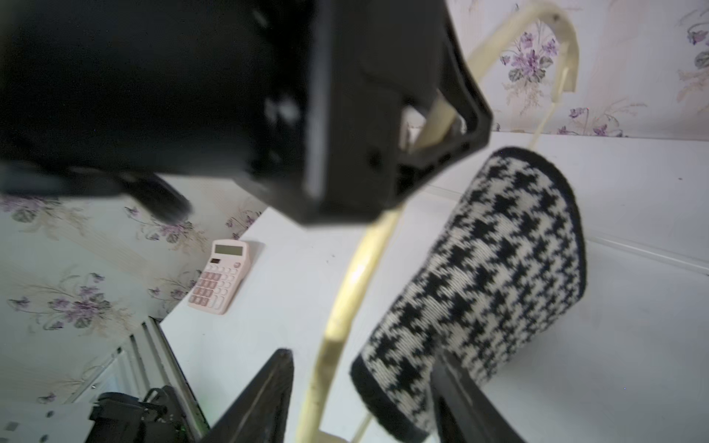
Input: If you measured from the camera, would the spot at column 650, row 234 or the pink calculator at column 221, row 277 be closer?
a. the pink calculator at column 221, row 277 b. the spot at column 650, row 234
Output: b.
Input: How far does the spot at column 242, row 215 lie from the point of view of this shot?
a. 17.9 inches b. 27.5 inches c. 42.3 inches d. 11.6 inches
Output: b.
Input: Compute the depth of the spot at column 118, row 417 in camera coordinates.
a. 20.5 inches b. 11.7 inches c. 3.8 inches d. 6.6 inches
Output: b.
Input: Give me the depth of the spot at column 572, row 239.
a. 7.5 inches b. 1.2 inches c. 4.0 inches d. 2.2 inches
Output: a.
